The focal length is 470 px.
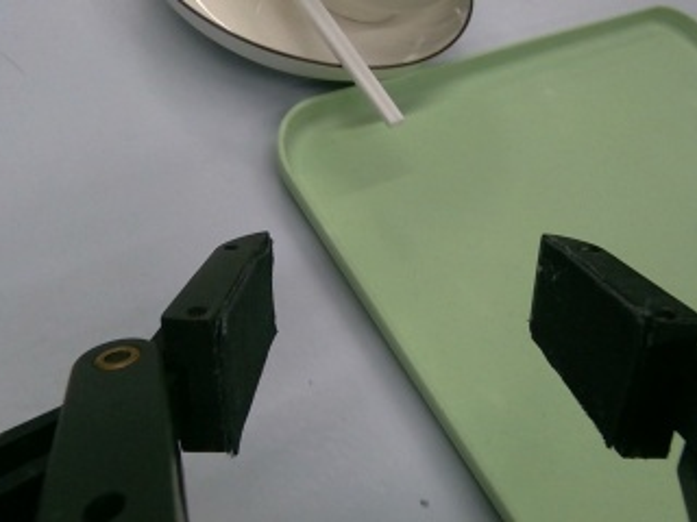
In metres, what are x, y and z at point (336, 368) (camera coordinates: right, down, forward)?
(-0.004, 0.041, 0.182)

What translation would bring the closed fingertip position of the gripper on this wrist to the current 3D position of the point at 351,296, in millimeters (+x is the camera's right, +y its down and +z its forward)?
(-11, 13, 85)

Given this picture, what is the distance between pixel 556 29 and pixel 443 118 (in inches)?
5.94

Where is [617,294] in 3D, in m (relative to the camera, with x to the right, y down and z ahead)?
(0.045, 0.006, 0.077)

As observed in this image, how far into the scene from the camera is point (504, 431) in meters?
0.183

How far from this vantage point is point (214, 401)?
7.4 cm

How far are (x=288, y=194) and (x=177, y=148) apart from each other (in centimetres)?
5.2

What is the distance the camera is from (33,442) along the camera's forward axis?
66mm

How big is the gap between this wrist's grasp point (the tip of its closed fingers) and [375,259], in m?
0.093

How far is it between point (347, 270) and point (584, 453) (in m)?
0.121

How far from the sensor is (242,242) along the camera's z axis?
0.099 m

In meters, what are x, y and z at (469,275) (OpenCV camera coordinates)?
(0.055, 0.006, 0.213)

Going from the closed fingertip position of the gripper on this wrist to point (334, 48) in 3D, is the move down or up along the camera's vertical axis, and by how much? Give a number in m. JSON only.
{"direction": "up", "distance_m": 0.096}

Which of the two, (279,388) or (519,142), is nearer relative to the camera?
(279,388)

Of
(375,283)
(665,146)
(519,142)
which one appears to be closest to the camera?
(375,283)

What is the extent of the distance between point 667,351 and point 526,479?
0.421ft

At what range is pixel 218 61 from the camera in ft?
0.771

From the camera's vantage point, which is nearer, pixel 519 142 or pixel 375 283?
pixel 375 283

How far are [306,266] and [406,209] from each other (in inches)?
2.24

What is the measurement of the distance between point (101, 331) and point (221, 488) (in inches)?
2.67

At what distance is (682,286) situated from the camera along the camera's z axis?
246 millimetres

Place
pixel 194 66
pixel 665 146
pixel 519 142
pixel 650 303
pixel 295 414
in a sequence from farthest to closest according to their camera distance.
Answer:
pixel 665 146
pixel 519 142
pixel 194 66
pixel 295 414
pixel 650 303

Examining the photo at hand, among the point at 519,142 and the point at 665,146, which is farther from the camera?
the point at 665,146

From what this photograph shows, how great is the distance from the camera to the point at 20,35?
21.4 centimetres

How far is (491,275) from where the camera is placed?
0.216 m

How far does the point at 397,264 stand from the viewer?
0.207 meters

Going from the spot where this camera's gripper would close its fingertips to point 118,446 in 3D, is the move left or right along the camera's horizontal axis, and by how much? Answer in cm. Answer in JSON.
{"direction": "left", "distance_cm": 3.9}
